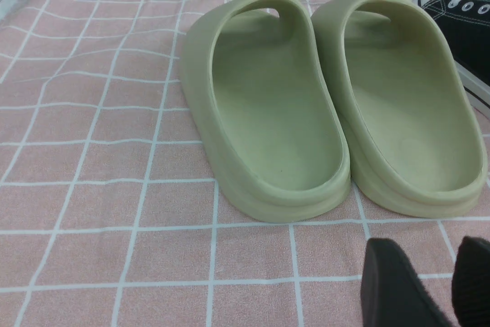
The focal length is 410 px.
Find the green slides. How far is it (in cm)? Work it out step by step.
Location: (271, 126)
Opposite edges: (198, 130), (328, 92)
Apparent size = sqrt((328 - 198)^2 + (130 - 92)^2) = 135 px
Real size ≈ 9.6 cm
Distance = focal length * real size / apparent size = 410 * 9.6 / 135 = 29.2 cm
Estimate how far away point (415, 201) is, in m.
0.250
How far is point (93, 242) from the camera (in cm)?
24.5
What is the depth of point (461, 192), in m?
0.247
